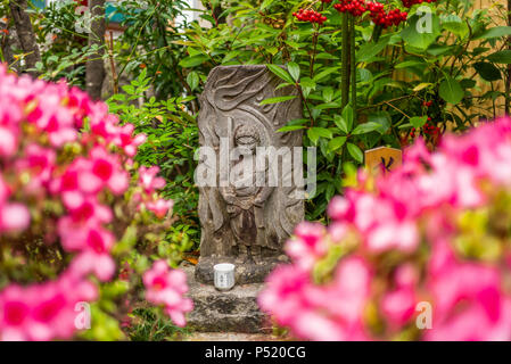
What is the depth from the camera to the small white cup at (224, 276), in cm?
177.8
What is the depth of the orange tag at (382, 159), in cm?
150.6
